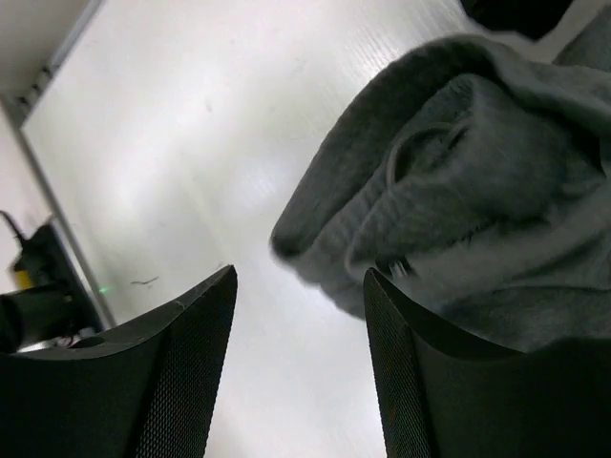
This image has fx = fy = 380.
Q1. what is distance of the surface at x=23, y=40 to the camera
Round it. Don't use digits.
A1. Forty-four centimetres

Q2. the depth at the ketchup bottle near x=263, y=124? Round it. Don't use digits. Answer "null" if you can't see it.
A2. null

